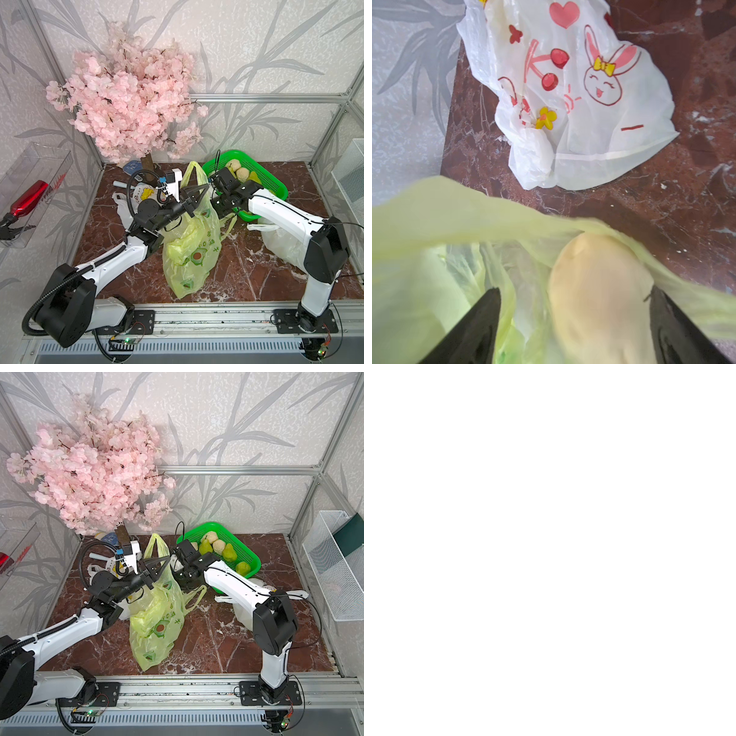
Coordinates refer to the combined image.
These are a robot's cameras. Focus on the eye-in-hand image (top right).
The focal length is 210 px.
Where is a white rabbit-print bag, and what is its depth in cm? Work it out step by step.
Position in the image: (572, 87)
Edge pixels: (499, 100), (638, 45)
Apparent size = √((638 − 499)² + (100 − 45)²) = 149 px
True size ≈ 16.4 cm
Depth = focal length × true size / apparent size = 210 × 16.4 / 149 = 23.1 cm
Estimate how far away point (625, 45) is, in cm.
19.7
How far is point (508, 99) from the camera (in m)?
0.253
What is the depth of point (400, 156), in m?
0.518
